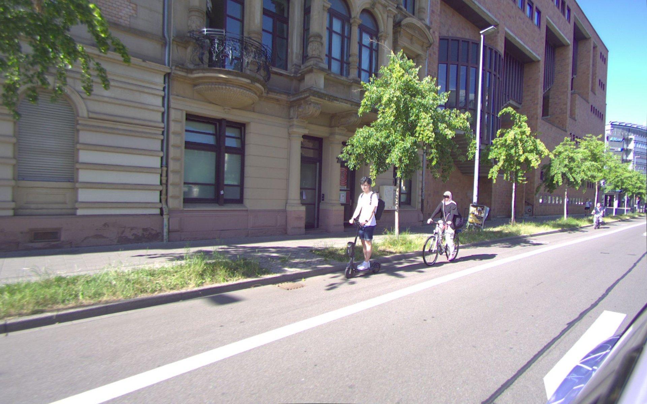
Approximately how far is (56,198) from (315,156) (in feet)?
26.1

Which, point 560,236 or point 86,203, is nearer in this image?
point 86,203

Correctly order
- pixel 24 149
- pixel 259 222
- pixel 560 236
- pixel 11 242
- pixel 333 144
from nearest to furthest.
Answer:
pixel 11 242 < pixel 24 149 < pixel 259 222 < pixel 333 144 < pixel 560 236

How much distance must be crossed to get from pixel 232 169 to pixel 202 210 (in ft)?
5.79

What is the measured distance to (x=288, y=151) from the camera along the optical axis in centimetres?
1144

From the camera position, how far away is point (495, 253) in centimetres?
996

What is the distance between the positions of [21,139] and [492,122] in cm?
2017

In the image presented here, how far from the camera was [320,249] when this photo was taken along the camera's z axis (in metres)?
8.96

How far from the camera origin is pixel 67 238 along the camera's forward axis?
7638 millimetres

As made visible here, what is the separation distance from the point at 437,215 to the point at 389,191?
5827 mm

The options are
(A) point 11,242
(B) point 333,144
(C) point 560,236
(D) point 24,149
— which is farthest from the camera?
(C) point 560,236

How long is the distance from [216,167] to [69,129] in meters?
3.67

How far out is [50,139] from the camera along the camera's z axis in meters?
7.76

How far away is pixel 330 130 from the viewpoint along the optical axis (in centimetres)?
1259

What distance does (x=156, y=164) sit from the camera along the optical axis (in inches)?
352

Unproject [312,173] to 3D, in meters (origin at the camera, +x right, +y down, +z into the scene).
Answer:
(-0.28, -0.96, 13.46)

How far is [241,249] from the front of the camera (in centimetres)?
851

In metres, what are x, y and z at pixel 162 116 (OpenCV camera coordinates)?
(-4.27, -2.13, 9.11)

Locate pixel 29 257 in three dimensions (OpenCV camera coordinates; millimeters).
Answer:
(-5693, 1122, 6572)

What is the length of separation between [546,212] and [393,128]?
27.0 m

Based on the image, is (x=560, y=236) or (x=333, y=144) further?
(x=560, y=236)

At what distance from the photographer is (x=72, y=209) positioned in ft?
26.0

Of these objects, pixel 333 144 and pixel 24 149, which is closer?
pixel 24 149
